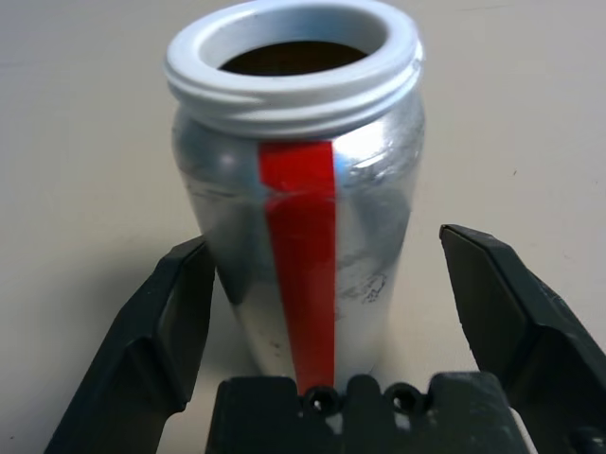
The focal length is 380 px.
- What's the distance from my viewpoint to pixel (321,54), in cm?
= 8.8
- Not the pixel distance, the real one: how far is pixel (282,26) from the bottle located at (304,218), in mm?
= 47
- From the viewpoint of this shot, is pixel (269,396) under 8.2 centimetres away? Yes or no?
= yes
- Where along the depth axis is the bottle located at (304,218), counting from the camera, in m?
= 0.071
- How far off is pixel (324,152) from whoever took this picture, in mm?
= 67
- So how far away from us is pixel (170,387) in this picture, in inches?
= 3.2
